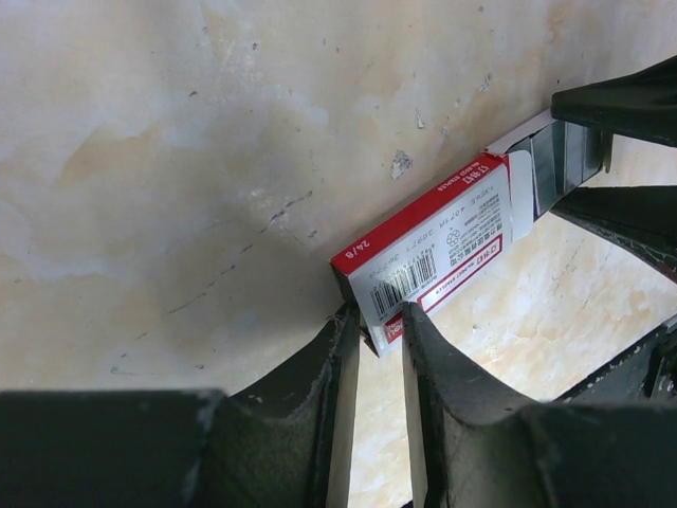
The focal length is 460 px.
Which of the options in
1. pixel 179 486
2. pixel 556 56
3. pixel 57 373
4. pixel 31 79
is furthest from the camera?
pixel 556 56

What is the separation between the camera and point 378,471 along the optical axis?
0.633 ft

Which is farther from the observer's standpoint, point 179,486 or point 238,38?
point 238,38

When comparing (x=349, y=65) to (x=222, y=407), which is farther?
(x=349, y=65)

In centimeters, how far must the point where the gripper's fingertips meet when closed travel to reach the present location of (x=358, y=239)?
2.5

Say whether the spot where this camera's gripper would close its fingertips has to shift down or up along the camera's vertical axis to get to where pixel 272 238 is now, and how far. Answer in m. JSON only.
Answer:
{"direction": "up", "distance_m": 0.023}

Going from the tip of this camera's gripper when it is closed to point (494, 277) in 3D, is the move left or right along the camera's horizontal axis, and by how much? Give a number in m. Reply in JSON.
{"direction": "right", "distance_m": 0.054}

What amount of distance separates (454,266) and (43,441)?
5.36 inches

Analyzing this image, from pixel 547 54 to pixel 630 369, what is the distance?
27.2 cm

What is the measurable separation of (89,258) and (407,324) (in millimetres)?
78

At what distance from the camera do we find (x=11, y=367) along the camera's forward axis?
104mm

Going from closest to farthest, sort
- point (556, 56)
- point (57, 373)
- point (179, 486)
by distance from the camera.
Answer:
point (179, 486) → point (57, 373) → point (556, 56)

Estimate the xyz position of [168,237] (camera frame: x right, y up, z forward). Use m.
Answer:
(-0.040, 0.004, 0.113)

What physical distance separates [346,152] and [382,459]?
0.433 feet

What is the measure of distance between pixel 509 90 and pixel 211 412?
6.24 inches

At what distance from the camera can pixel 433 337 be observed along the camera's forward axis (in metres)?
0.109

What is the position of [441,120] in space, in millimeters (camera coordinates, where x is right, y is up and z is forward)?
(34, 43, 146)

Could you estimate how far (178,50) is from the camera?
0.329ft

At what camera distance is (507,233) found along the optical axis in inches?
6.52

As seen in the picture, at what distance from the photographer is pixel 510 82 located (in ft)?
0.514

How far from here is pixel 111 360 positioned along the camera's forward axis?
0.379 feet

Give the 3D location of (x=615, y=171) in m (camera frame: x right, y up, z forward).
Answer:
(0.139, 0.041, 0.217)

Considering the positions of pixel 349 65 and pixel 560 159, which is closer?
pixel 349 65

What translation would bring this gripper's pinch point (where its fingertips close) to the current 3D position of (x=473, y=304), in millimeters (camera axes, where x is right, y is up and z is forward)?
(44, -2, 41)

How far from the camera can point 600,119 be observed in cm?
14.6

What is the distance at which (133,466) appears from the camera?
1.25 inches
